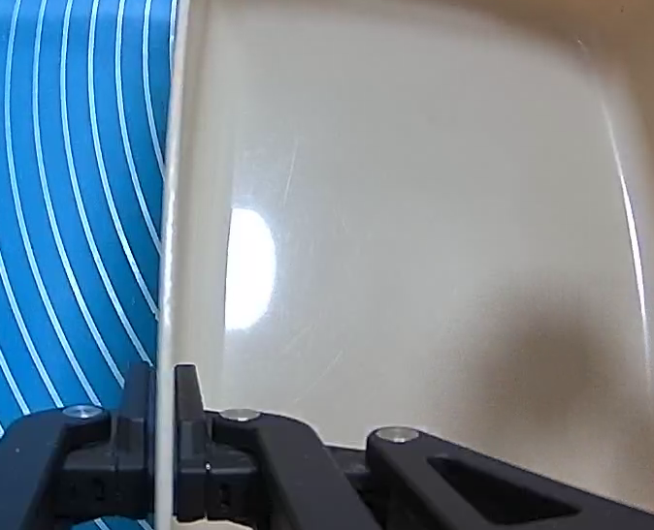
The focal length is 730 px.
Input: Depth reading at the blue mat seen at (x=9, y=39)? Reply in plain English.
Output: The camera is separated from the blue mat seen at (x=9, y=39) by 23.4 cm.
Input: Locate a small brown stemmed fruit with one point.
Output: I don't see the small brown stemmed fruit anywhere in the frame.
